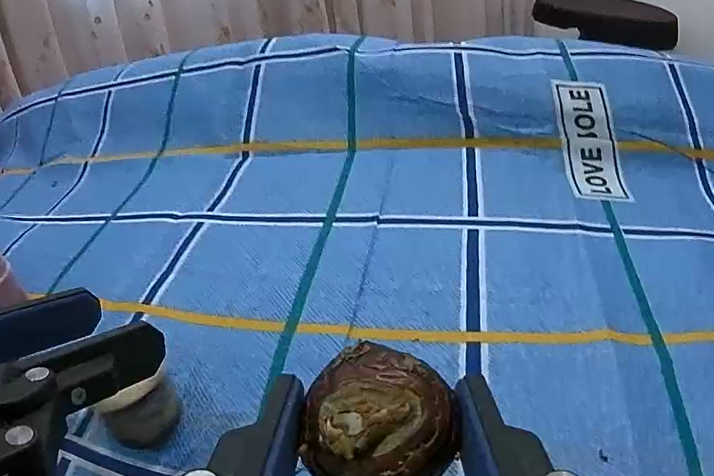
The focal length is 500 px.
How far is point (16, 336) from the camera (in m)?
0.138
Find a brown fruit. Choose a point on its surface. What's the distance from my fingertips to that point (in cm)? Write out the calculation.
Where the fingertips would meet: pixel (379, 397), depth ≈ 12.9 cm
Brown fruit: pixel (380, 416), depth ≈ 10.1 cm
Forward = object depth - fingertip depth = 10.1 - 12.9 = -2.8 cm
Right of the fingertips ≈ 0.0 cm
Down from the fingertips ≈ -0.4 cm
Straight-line distance = √(forward² + right² + down²) = √((-2.8)² + 0.0² + (-0.4)²) = 2.8 cm
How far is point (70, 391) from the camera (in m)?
0.109
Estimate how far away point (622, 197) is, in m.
0.260
